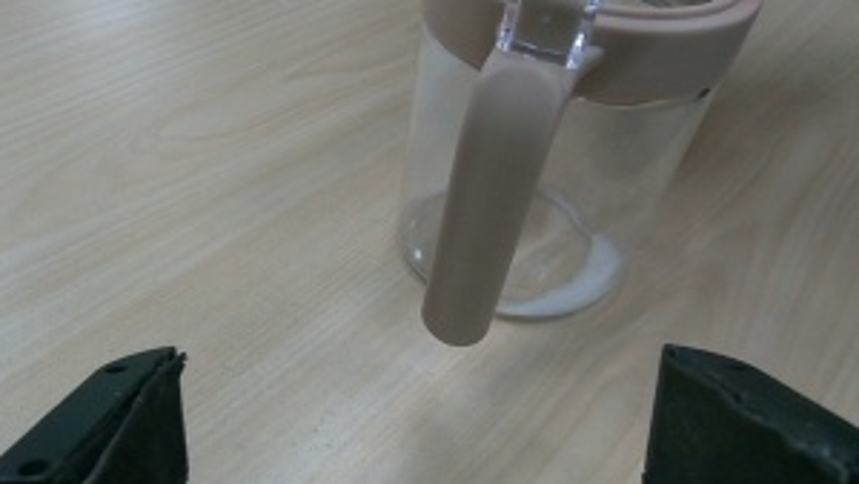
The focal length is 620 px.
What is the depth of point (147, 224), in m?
0.215
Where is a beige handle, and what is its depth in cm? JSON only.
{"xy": [522, 87], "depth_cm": 11.8}
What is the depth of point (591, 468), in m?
0.165
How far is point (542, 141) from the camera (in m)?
0.121
